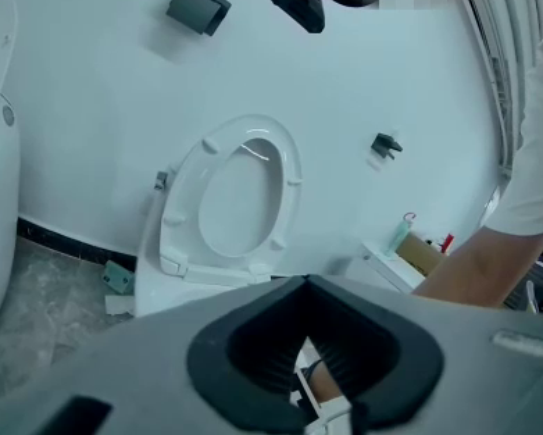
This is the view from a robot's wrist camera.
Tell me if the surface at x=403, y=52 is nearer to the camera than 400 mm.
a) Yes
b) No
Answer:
b
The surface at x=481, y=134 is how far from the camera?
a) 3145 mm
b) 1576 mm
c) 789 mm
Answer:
b
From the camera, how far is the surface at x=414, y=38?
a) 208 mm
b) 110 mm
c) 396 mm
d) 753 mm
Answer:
d
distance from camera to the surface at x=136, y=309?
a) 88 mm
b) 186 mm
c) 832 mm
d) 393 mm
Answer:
d
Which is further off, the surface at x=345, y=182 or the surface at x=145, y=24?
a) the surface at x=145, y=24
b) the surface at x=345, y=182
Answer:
b
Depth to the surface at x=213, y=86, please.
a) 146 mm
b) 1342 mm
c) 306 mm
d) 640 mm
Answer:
d
